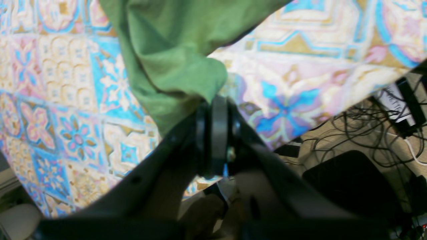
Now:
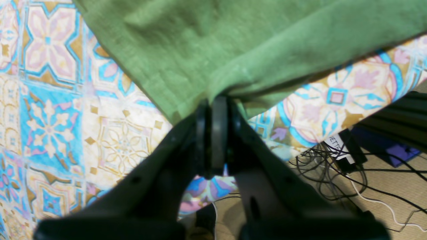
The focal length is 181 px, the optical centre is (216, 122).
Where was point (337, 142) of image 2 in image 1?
[398, 103]
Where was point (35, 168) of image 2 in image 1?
[112, 122]
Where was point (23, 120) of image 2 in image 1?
[96, 78]
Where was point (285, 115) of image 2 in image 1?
[383, 29]
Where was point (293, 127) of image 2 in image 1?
[394, 44]
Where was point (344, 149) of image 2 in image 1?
[406, 110]
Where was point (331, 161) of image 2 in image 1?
[388, 125]
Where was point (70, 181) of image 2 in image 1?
[144, 131]
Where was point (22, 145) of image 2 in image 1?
[97, 102]
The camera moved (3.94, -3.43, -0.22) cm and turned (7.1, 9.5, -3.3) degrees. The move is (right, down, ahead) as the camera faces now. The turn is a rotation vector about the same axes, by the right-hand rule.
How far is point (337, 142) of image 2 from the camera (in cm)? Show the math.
In image 1: (398, 103)
Lens distortion: small
With the camera's turn undone = (398, 103) rotated by (-7.1, -9.5, 3.3) degrees = (346, 135)
Shift in x = 346 - 337 = 9 px, too small to triangulate
Depth by eye: about 76.6 cm
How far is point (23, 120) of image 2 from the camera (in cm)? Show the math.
In image 1: (96, 78)
Lens distortion: small
With the camera's turn undone = (96, 78) rotated by (-7.1, -9.5, 3.3) degrees = (54, 88)
Shift in y = 88 - 120 = -32 px
Pixels from centre = 88 - 122 = -34 px
Depth = (focal length * move down - pixels from centre * move ahead) / shift = (181 * (-3.43) - (-34) * (-0.22)) / (-32) = (-620.83 - 7.48) / (-32) = -628.31 / (-32) = 19.6 cm
